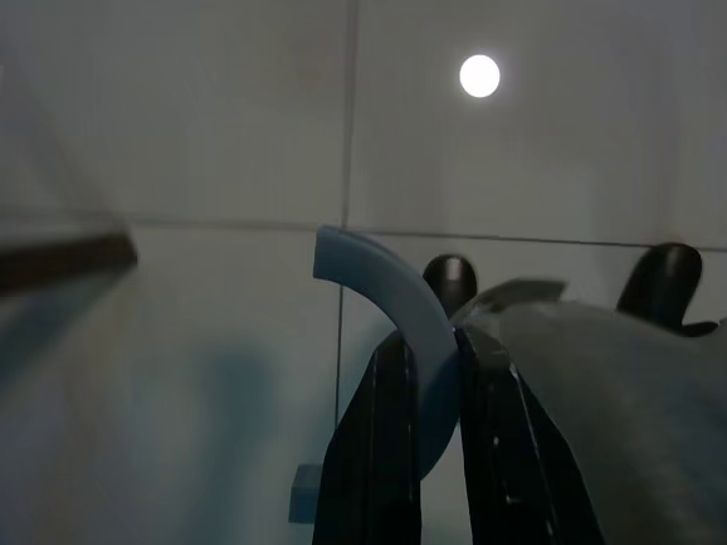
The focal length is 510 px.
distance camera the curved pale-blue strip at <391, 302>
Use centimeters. The depth is 10.2 centimeters.
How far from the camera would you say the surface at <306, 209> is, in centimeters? Its depth is about 59.9 centimeters.
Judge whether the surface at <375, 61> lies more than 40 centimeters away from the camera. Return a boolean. true
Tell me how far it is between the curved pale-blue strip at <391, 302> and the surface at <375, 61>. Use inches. Just about 20.8 inches.
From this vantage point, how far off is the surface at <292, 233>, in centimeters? Approximately 60.6 centimeters.
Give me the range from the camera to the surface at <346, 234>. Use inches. Approximately 4.0 inches.
